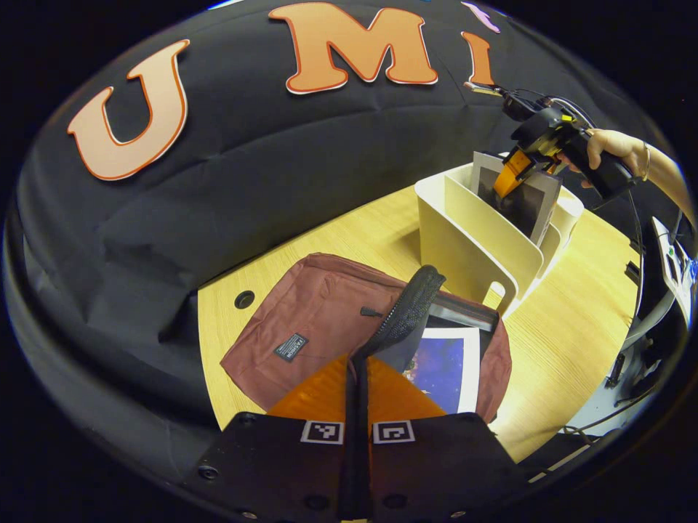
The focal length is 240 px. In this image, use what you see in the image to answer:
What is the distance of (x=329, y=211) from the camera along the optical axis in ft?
1.915

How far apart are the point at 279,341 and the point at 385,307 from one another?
0.172 metres

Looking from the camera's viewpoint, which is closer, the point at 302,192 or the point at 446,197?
the point at 446,197

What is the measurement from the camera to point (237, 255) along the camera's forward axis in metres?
0.524

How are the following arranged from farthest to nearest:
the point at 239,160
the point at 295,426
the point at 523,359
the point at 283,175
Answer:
the point at 283,175
the point at 239,160
the point at 523,359
the point at 295,426

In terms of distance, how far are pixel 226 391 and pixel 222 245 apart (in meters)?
0.361

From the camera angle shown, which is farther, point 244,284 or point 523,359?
point 244,284

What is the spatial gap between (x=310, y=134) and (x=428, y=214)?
0.948 feet

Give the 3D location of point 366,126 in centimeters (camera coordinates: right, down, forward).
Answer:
(4.0, -34.2, 43.8)

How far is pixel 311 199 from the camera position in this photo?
1.718ft

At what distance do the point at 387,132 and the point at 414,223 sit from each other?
0.273 meters

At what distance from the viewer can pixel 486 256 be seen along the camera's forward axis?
0.910 ft

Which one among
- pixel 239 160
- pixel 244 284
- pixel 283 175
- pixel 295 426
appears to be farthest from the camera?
pixel 244 284

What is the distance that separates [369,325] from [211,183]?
0.402 m

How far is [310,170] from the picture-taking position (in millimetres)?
461

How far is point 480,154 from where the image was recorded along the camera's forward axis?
0.314m

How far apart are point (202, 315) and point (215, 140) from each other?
44.8 cm

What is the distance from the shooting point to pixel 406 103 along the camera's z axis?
42.5cm

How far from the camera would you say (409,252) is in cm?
51.4

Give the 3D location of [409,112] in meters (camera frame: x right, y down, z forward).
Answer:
(0.150, -0.420, 0.450)

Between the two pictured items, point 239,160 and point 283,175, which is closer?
point 239,160

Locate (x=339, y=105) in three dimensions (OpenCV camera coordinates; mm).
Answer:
(-18, -357, 370)

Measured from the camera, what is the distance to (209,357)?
1.303 feet
